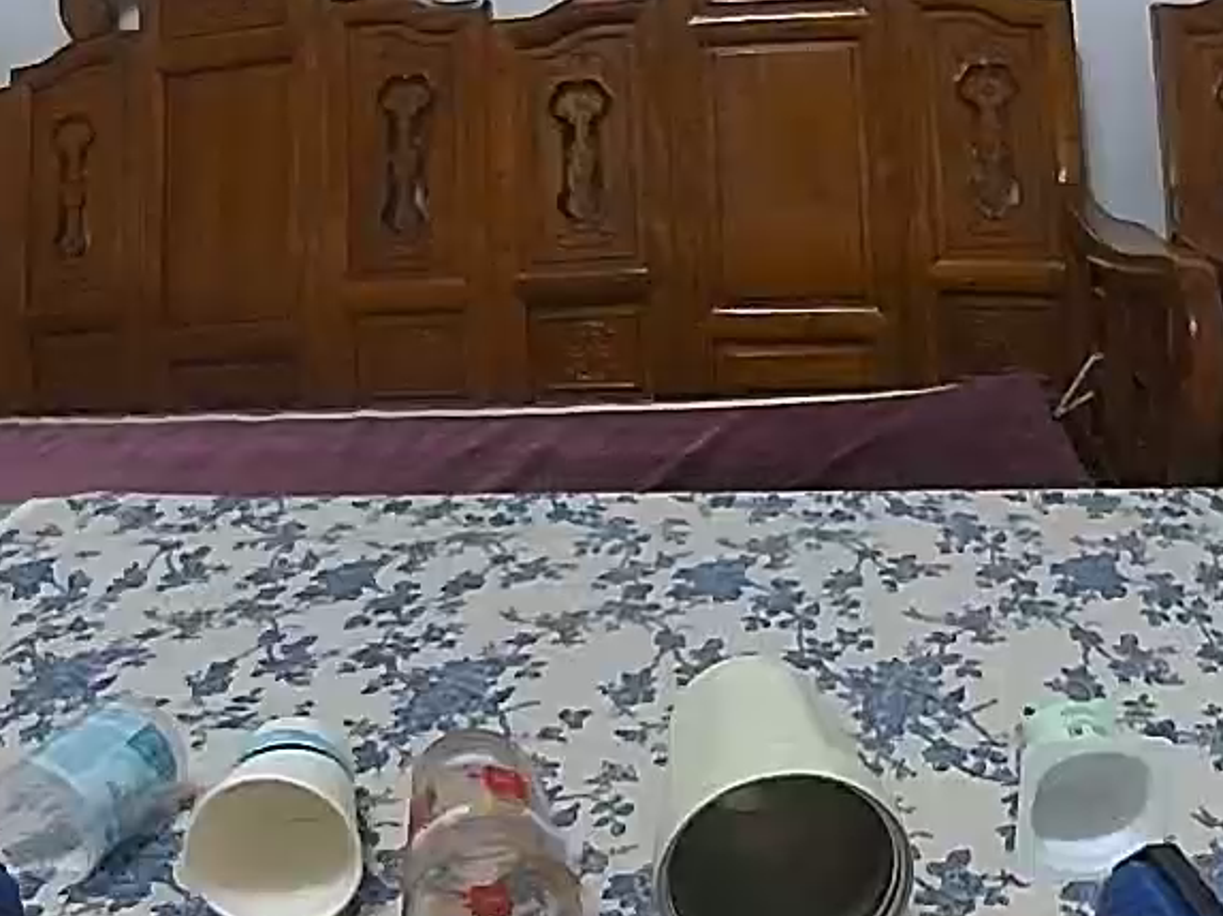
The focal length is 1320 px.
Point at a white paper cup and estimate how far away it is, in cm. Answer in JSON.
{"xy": [274, 833], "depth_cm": 50.1}
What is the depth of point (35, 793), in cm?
53.6
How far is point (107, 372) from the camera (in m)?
1.711
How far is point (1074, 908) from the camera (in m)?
0.472
